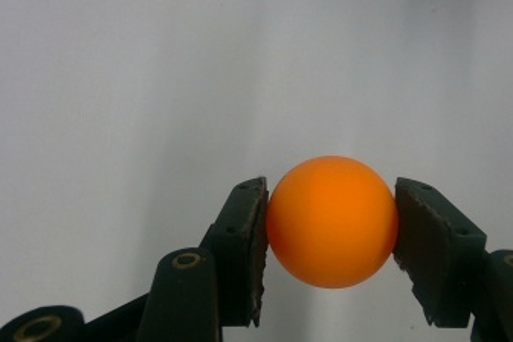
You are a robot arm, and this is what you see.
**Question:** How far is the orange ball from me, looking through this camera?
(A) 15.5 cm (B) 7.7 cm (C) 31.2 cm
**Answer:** B

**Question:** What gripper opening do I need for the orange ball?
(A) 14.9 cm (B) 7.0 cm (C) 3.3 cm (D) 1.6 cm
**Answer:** C

